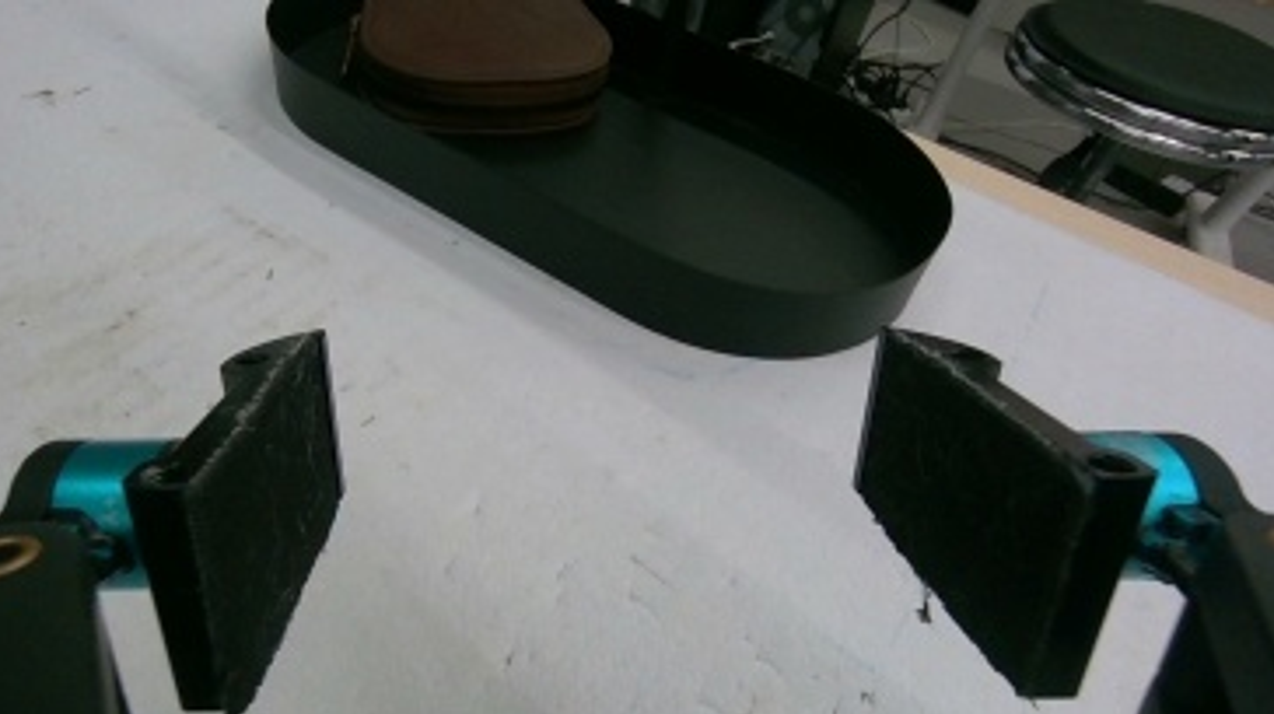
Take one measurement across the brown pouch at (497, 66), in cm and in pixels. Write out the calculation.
Physical size ≈ 10.6 cm
Opposite edges: (355, 66), (607, 66)
Apparent size = 607 - 355 = 252 px
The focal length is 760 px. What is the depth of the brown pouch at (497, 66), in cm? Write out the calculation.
Depth = focal length * physical size / apparent size = 760 * 10.6 / 252 = 32.0 cm
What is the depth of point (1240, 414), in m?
0.266
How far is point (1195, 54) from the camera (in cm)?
83.5
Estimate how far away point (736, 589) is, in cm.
19.7
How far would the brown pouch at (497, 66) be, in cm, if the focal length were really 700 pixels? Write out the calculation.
Depth = focal length * physical size / apparent size = 700 * 10.6 / 252 = 29.4 cm
